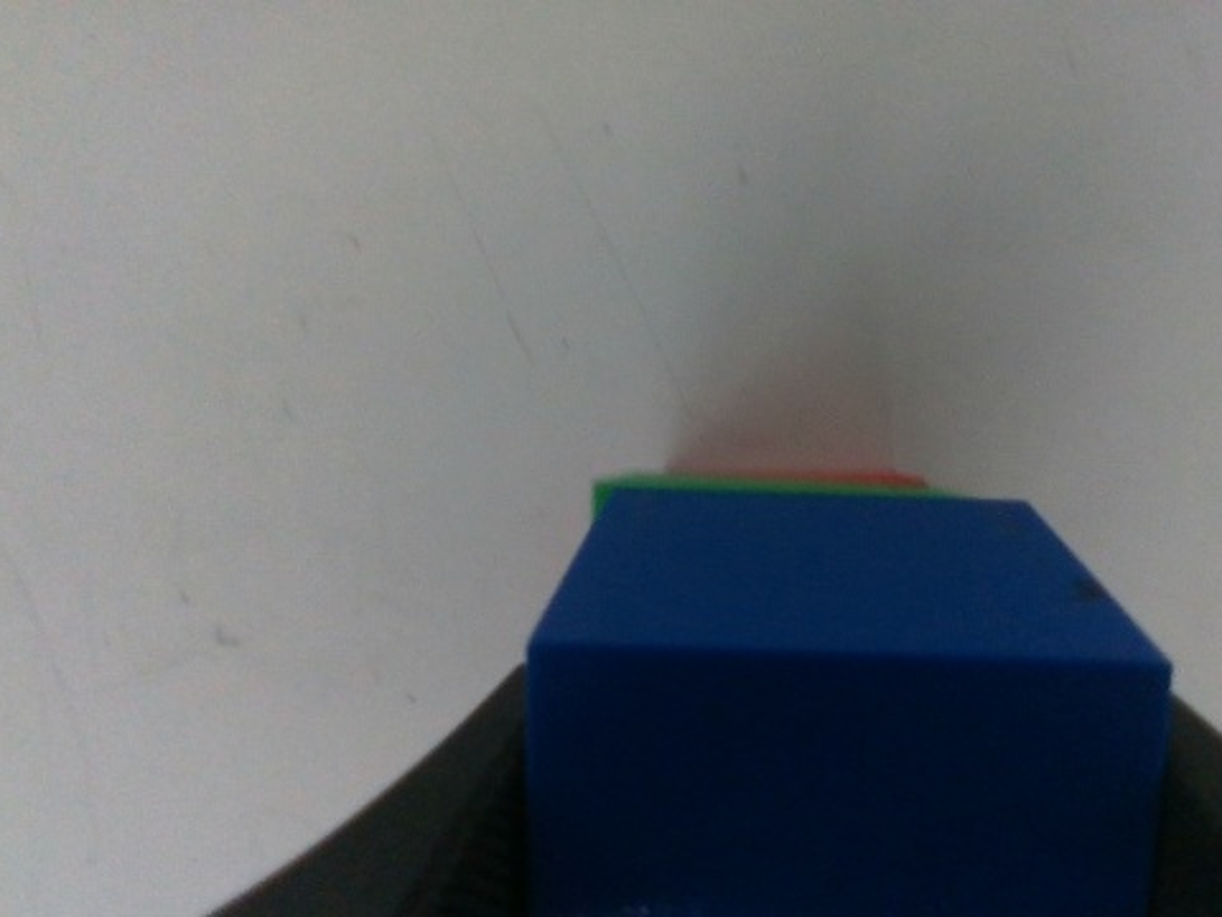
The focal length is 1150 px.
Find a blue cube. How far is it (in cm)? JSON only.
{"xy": [846, 678], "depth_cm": 10.0}
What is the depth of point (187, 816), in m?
0.23
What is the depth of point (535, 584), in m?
0.24
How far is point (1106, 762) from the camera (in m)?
0.10
